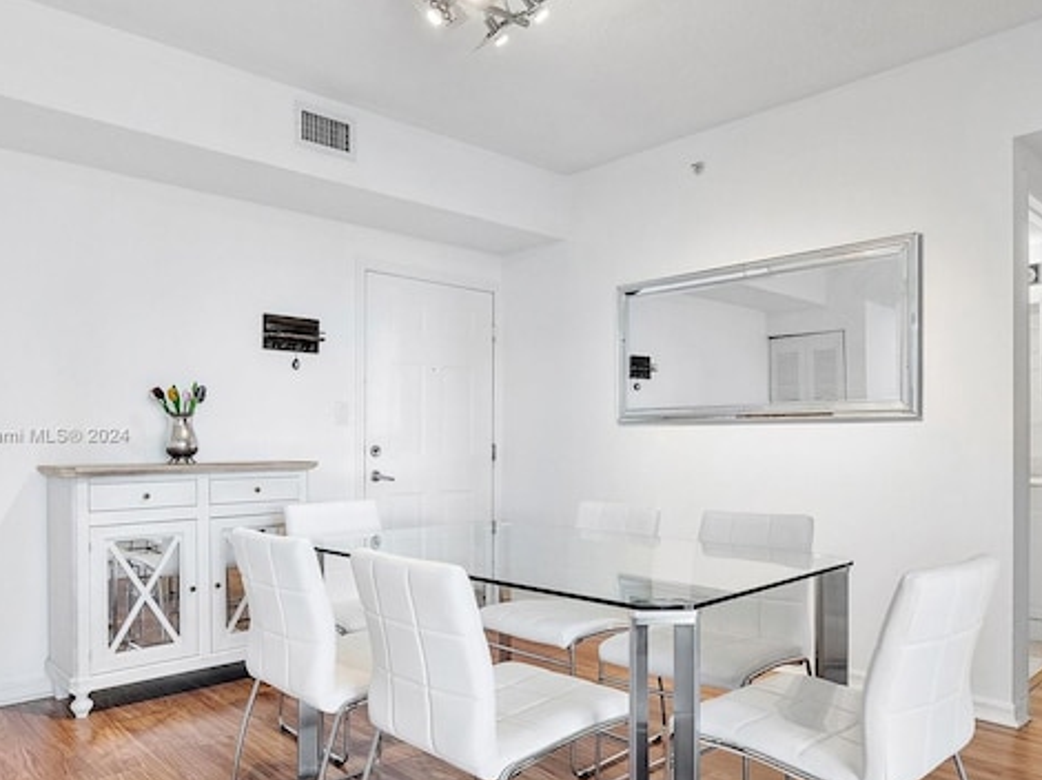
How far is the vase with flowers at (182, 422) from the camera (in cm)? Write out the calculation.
Endpoints: (174, 384), (174, 463)
Actual size: about 35.9 cm
Apparent size = 463 - 384 = 79 px
Focal length: about 800 px
Depth = focal length * actual size / apparent size = 800 * 35.9 / 79 = 363.5 cm
